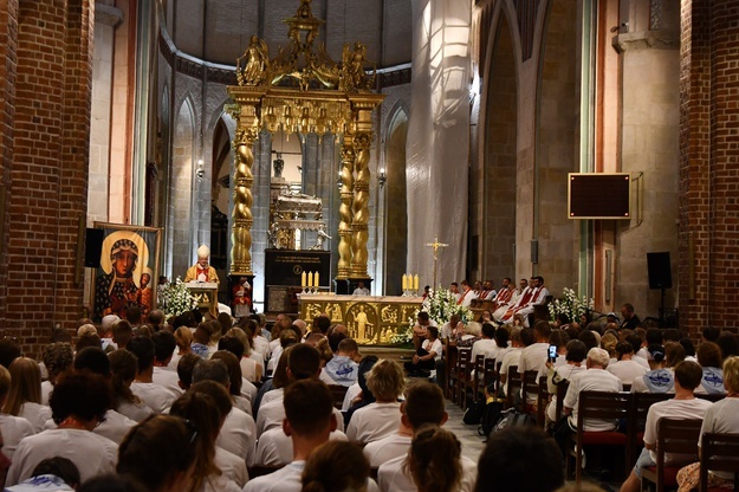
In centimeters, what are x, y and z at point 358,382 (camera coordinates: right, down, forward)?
(-8, 109, 846)

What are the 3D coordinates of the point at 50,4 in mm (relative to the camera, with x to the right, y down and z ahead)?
(-3942, -2987, 13096)

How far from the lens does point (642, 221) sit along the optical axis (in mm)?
20054

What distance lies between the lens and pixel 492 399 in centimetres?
1349

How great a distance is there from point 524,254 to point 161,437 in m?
22.6

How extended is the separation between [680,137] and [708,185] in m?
0.95

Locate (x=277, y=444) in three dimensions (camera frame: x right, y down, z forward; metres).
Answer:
(-0.54, 1.15, 6.18)

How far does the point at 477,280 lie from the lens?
2883 cm

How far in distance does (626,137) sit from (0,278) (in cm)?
1372

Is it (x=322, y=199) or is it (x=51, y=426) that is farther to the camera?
(x=322, y=199)

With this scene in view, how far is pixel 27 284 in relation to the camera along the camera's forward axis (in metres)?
12.6

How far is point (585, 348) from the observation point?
10.7m

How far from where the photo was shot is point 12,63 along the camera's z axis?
1050 centimetres

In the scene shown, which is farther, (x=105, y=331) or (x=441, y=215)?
(x=441, y=215)

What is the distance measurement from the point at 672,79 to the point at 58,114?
12.3 m

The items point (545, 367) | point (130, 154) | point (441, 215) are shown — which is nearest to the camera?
point (545, 367)

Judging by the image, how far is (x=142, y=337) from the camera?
752 centimetres

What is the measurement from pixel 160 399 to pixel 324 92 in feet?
65.3

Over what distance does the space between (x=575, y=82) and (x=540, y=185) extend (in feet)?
8.28

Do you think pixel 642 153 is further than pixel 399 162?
No

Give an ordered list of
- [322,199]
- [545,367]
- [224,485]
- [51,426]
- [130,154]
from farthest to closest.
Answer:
[322,199], [130,154], [545,367], [51,426], [224,485]

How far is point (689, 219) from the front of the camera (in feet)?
50.2

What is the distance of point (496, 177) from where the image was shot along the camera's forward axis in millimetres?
28706
